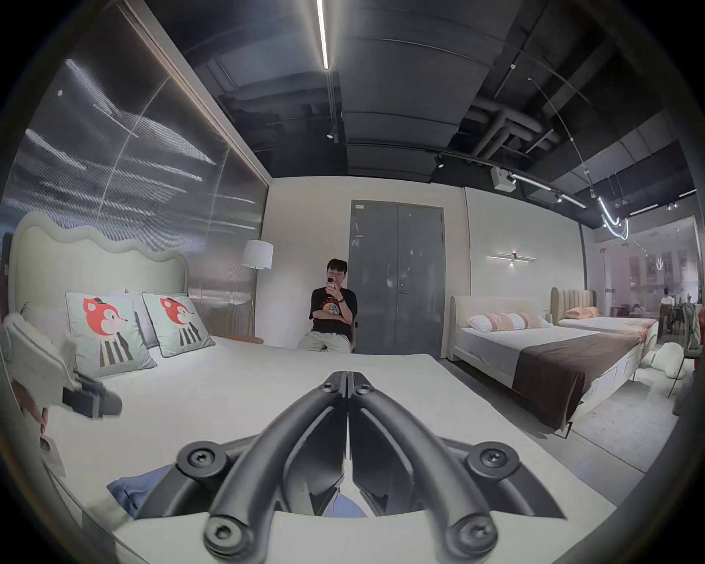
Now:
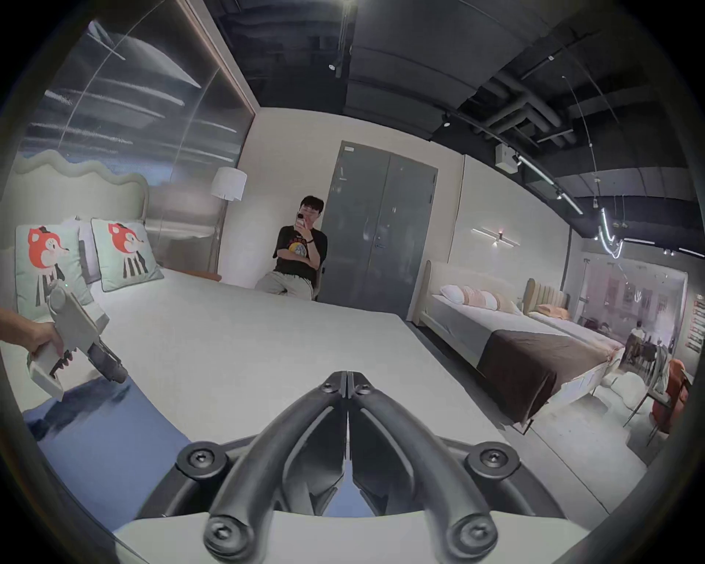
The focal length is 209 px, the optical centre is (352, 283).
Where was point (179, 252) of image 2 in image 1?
[221, 319]
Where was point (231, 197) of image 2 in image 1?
[261, 266]
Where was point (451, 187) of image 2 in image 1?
[458, 221]
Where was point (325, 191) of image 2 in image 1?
[346, 248]
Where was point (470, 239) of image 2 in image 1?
[487, 266]
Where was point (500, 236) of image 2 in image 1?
[514, 255]
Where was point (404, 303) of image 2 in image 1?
[436, 342]
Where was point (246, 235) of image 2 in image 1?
[279, 299]
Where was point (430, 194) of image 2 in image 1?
[441, 234]
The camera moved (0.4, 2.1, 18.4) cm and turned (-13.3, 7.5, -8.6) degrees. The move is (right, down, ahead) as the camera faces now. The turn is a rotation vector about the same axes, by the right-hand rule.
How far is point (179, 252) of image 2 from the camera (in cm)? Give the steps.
Match in image 1: (221, 319)
Lens distortion: too large to triangulate
Depth ~ 162.5 cm
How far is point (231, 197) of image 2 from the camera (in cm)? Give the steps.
Match in image 1: (261, 266)
Lens distortion: too large to triangulate
Depth ~ 180.1 cm
